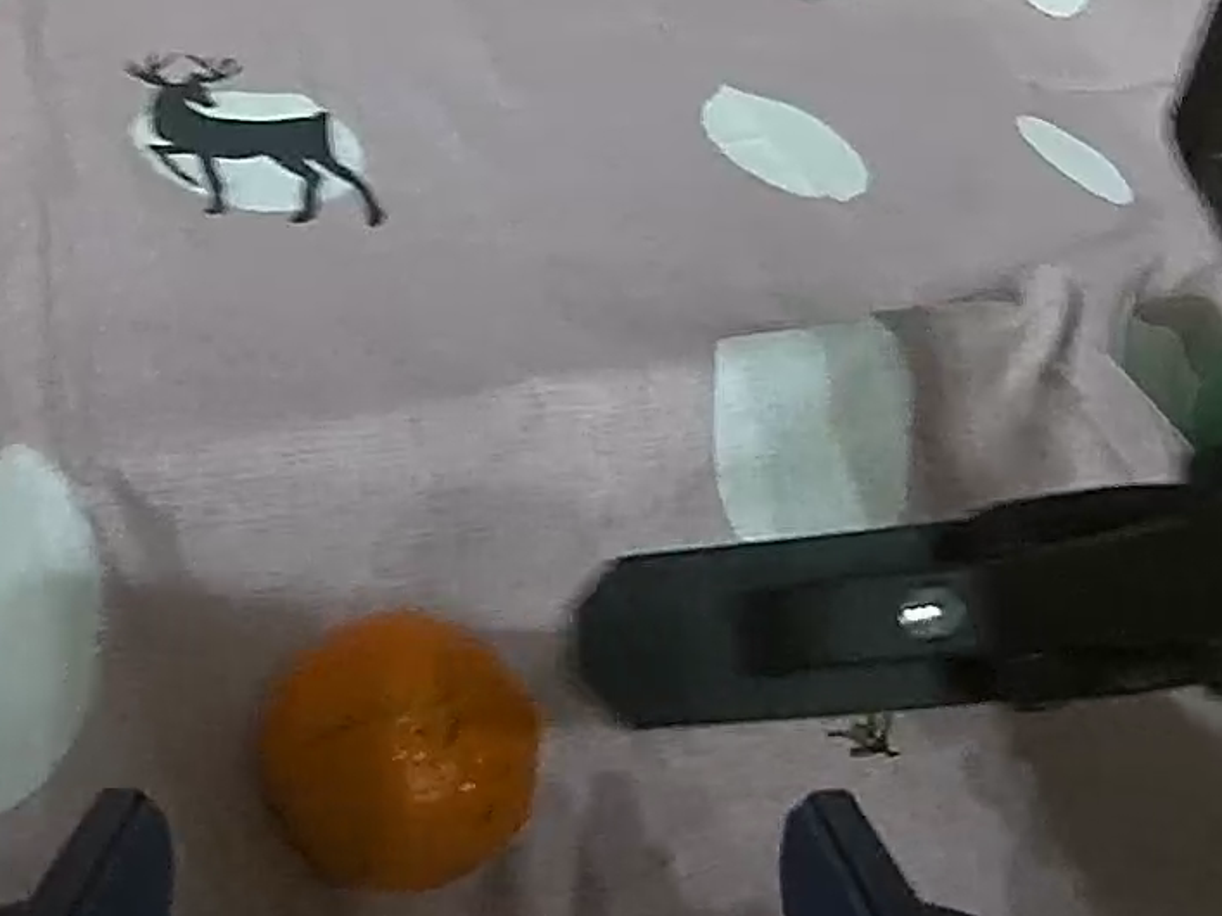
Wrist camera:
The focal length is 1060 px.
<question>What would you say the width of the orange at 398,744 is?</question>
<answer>4.1 centimetres wide.</answer>
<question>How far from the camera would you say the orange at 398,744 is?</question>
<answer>It's about 14.7 centimetres away.</answer>
